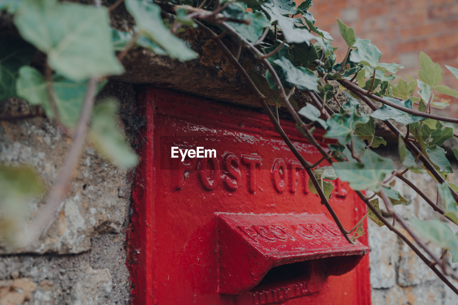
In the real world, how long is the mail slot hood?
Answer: About 6.6 inches.
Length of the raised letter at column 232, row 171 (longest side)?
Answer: About 1.8 inches.
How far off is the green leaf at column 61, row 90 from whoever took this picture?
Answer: About 12.5 inches.
